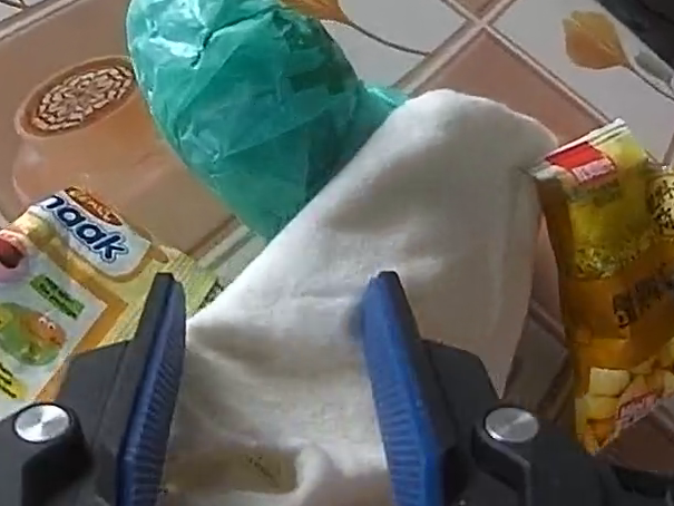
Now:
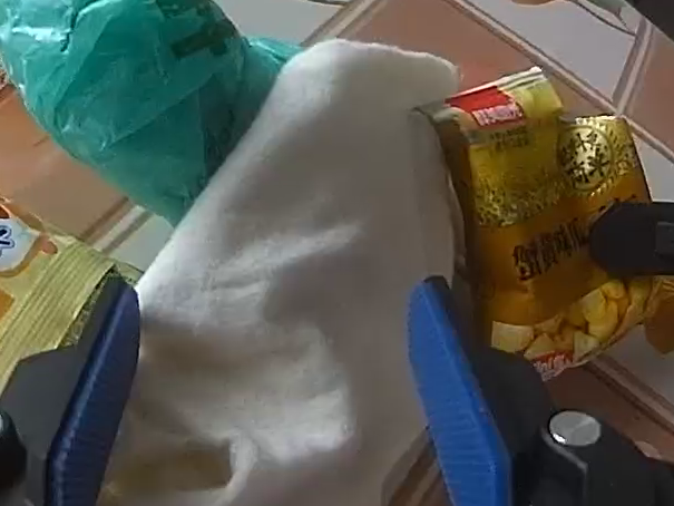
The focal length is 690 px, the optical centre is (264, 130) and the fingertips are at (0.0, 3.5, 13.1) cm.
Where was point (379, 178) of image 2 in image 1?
[473, 219]
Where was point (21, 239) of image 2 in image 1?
[134, 246]
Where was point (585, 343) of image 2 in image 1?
[673, 383]
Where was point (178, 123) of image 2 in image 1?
[288, 149]
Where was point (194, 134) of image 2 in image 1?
[301, 162]
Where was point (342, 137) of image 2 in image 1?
[443, 178]
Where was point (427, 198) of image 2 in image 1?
[516, 244]
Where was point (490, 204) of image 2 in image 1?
[591, 257]
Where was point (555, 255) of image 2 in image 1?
[647, 301]
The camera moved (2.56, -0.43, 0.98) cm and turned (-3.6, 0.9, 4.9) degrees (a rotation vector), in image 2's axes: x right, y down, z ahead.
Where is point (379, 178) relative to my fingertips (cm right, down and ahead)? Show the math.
In image 1: (473, 219)
Lens distortion: too large to triangulate
Depth by eye ≈ 14.0 cm
Right of the camera = (x - centre x) · depth / focal length = (379 - 264) · 14.0 / 690 = 2.3 cm
Down from the camera = (y - centre y) · depth / focal length = (178 - 130) · 14.0 / 690 = 1.0 cm
From the fingertips = (right, down, depth) - fingertips = (2.3, 1.0, 14.0) - (0.0, 3.5, 13.1) = (2.3, -2.5, 0.9) cm
Between the fingers? no
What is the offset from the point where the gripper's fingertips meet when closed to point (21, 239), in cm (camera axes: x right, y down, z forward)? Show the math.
In image 1: (134, 246)
Lens distortion: too large to triangulate
Depth by eye ≈ 14.6 cm
Right of the camera ≈ -5.4 cm
Down from the camera ≈ 2.4 cm
From the fingertips = (right, down, depth) - fingertips = (-5.4, 2.4, 14.6) - (0.0, 3.5, 13.1) = (-5.4, -1.1, 1.5) cm
Between the fingers? no
